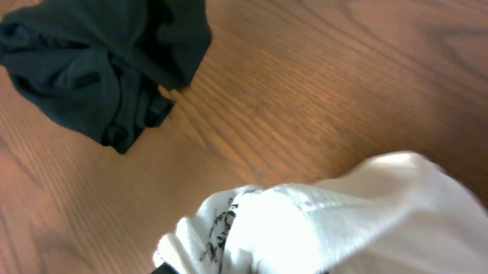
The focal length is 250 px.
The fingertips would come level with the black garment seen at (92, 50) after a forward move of 269 mm.
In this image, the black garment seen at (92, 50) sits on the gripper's left.
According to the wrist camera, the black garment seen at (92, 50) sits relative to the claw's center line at 39 mm up.
